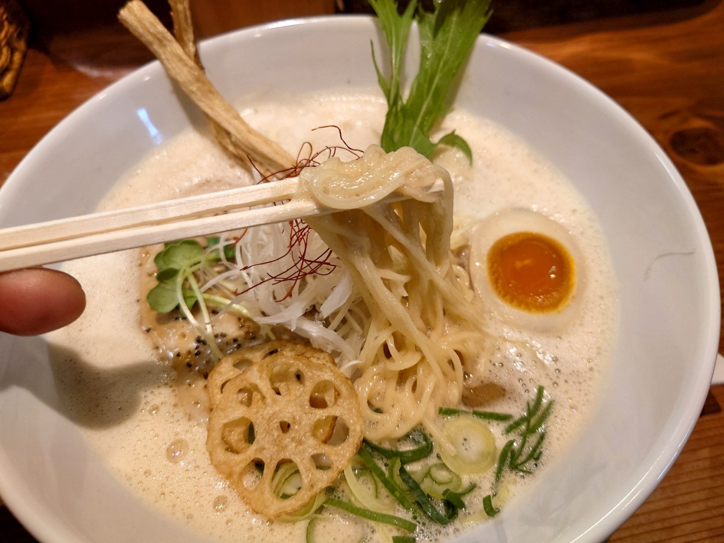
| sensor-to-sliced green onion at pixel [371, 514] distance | 0.177 metres |
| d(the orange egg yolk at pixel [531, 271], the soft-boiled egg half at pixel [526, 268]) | 0.002 metres |
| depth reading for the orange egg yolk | 0.220 metres |
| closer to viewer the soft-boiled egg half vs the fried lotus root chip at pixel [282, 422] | the fried lotus root chip |
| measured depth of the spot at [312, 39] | 0.259 metres |
